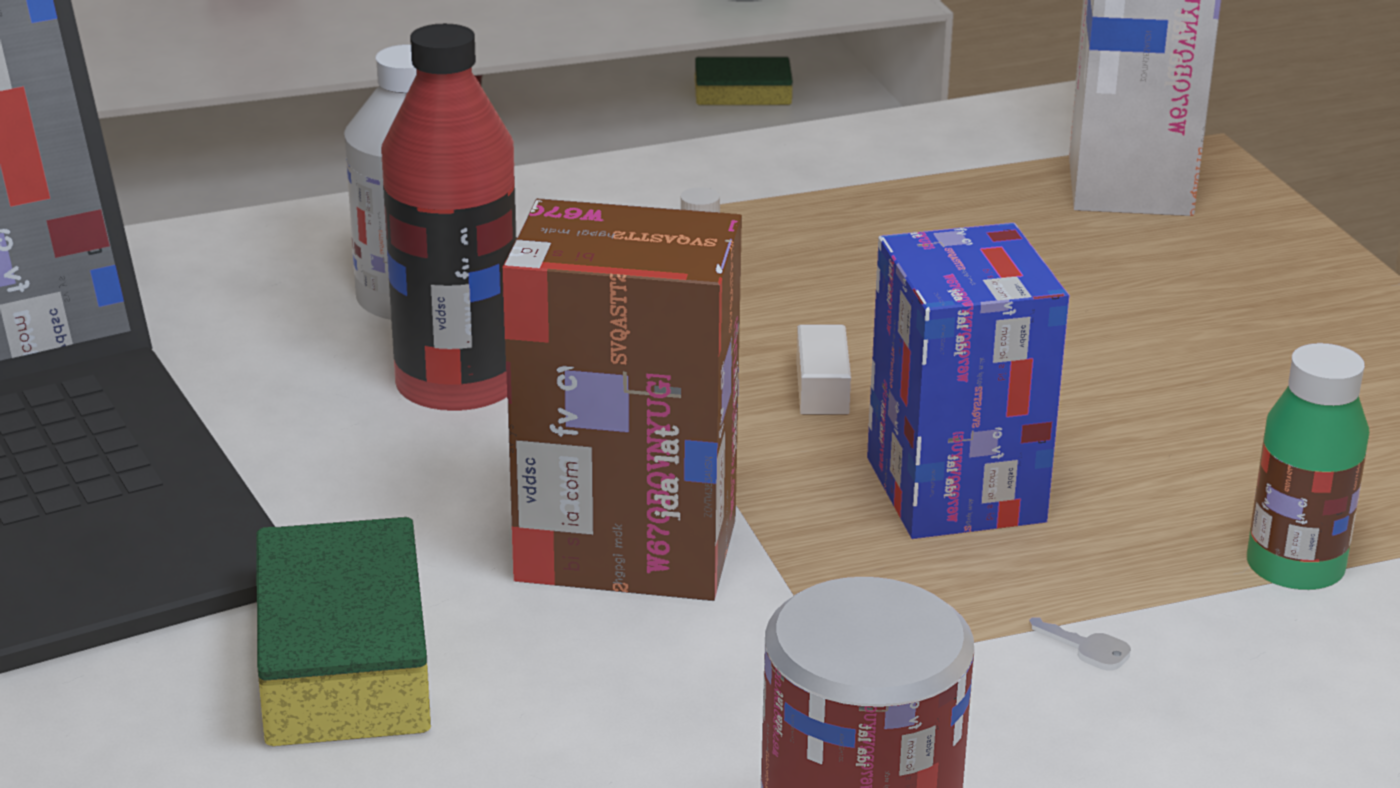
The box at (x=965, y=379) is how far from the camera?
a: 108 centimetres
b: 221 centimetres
a: 108 centimetres
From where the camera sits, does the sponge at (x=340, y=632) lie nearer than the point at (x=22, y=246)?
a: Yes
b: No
a: Yes
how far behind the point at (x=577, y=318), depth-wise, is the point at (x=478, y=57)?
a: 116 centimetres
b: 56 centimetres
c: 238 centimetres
a: 116 centimetres
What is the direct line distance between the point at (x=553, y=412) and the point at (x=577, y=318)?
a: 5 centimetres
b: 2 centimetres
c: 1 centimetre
a: 5 centimetres
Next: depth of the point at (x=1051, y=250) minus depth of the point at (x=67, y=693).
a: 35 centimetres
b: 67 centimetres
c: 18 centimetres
a: 35 centimetres
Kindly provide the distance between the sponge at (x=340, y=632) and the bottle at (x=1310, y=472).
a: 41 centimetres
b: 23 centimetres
a: 41 centimetres
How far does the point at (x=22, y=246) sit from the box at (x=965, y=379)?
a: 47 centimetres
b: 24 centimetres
a: 47 centimetres
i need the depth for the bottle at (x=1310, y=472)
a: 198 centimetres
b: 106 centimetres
b: 106 centimetres
